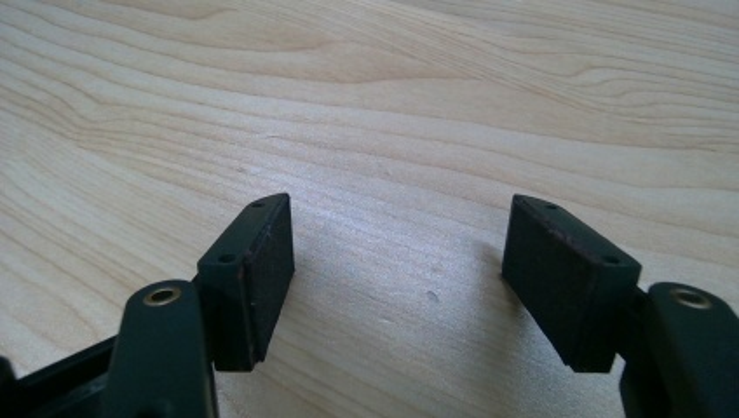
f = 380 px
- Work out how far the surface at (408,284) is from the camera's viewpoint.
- About 10.3 centimeters
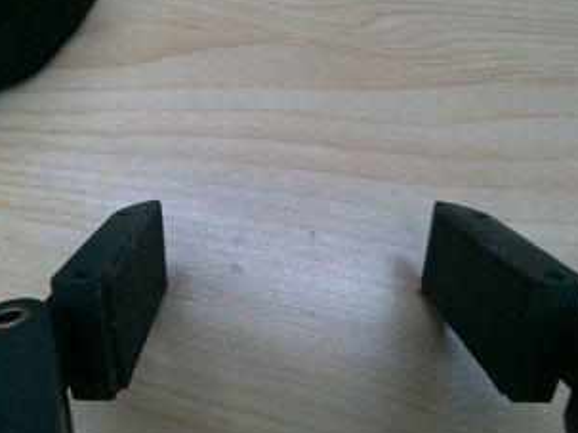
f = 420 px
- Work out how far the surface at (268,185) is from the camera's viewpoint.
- About 11.8 centimeters
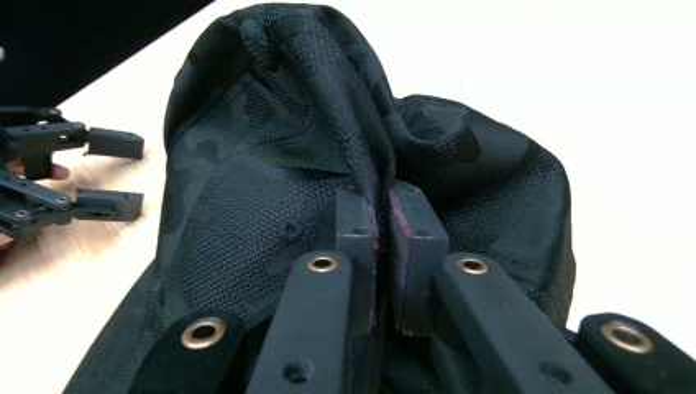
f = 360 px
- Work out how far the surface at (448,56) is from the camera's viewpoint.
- About 30.9 centimeters
